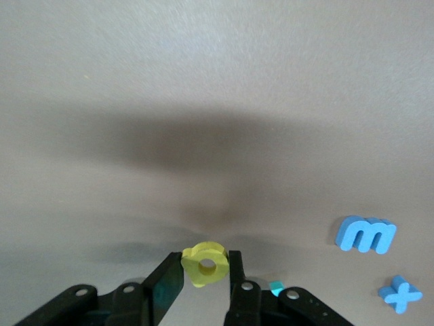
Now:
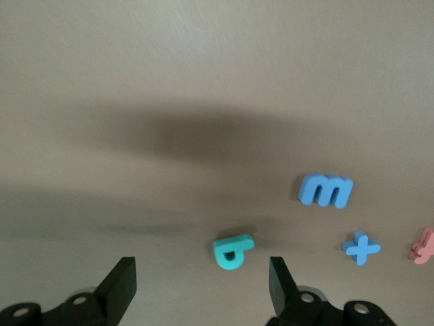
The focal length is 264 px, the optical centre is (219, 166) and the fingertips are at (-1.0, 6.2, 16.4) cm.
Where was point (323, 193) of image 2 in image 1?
[364, 238]
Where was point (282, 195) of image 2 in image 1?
[318, 239]
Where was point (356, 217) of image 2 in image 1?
[397, 263]
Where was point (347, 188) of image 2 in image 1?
[390, 233]
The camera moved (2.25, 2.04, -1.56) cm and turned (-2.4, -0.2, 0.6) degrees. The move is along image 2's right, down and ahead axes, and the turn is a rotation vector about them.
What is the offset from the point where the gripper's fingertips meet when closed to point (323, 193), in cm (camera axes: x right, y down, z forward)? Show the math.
Match in image 1: (364, 238)
Lens distortion: small
Corrected for the turn = (364, 238) rotated by (2.4, 0.2, -0.6) degrees = (364, 225)
Shift in x = 364 − 323 = 41 px
Pixels from centre = 364 − 219 = 145 px
Depth = (focal length × move right − pixels from centre × move ahead) / shift = (264 × 2.25 − 145 × (-1.56)) / 41 = (594 − (-226.2)) / 41 = 820.2 / 41 = 20.0 cm
Right of the camera = (x − centre x) × depth / focal length = (323 − 219) × 20.0 / 264 = 7.9 cm
Down from the camera = (y − centre y) × depth / focal length = (193 − 166) × 20.0 / 264 = 2.0 cm
Offset = (right, down, depth) − fingertips = (7.9, 2.0, 20.0) − (-1.0, 6.2, 16.4) = (8.9, -4.2, 3.6) cm
Between the fingers? no
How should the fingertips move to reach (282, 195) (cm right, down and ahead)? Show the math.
Match in image 1: (318, 239)
Lens distortion: small
Corrected for the turn = (318, 239) rotated by (2.4, 0.2, -0.6) degrees = (319, 226)
Shift in x = 319 − 282 = 37 px
Pixels from centre = 319 − 219 = 100 px
Depth = (focal length × move right − pixels from centre × move ahead) / shift = (264 × 2.25 − 100 × (-1.56)) / 37 = (594 − (-156)) / 37 = 750 / 37 = 20.3 cm
Right of the camera = (x − centre x) × depth / focal length = (282 − 219) × 20.3 / 264 = 4.8 cm
Down from the camera = (y − centre y) × depth / focal length = (195 − 166) × 20.3 / 264 = 2.2 cm
Offset = (right, down, depth) − fingertips = (4.8, 2.2, 20.3) − (-1.0, 6.2, 16.4) = (5.8, -4.0, 3.9) cm
Between the fingers? no
